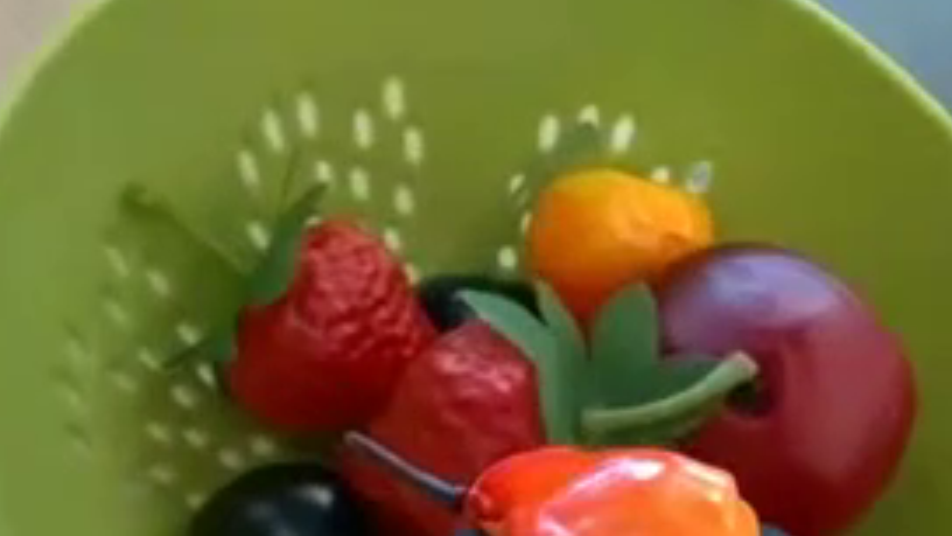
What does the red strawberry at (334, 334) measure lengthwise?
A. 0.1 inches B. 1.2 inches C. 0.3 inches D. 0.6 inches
B. 1.2 inches
